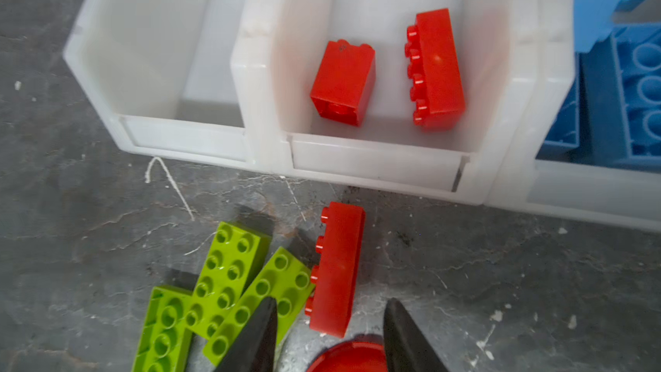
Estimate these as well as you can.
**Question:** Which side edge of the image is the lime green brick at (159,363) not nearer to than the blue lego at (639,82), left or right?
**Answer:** right

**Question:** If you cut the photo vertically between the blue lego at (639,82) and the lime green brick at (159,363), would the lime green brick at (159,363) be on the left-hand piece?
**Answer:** yes

